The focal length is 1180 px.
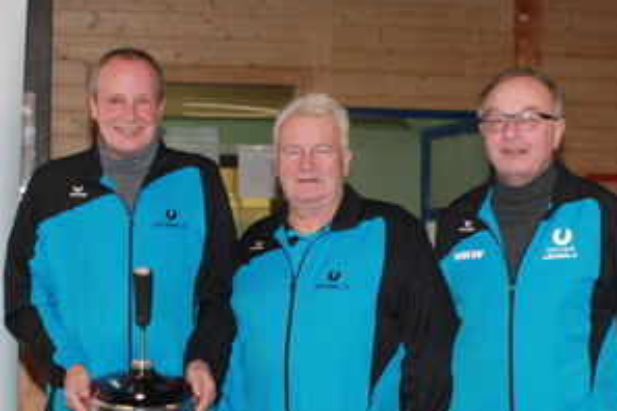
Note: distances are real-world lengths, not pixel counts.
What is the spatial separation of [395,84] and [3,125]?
4.71 m

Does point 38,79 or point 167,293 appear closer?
point 167,293

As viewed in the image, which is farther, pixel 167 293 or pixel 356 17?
pixel 356 17

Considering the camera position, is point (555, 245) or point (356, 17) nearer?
point (555, 245)

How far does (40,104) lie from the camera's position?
22.5 feet

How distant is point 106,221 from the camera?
2.85 m

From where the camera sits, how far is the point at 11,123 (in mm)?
2808

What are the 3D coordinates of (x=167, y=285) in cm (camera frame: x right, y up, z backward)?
(-34, -20, -288)

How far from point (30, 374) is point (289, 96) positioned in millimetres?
3143

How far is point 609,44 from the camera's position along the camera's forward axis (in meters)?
7.57

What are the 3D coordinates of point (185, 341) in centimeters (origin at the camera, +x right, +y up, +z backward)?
(-30, -34, -291)

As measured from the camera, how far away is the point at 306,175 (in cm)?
268

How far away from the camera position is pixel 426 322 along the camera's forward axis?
2620 millimetres

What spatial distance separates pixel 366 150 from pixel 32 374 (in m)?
3.62

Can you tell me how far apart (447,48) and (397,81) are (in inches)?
14.8

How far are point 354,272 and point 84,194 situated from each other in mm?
702

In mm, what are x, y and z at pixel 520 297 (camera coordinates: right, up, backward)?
(462, -201, -2554)

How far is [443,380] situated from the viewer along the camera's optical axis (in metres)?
2.61

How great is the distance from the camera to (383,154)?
7.58m

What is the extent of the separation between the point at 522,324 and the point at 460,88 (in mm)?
4915

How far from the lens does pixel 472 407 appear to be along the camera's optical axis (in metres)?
2.62
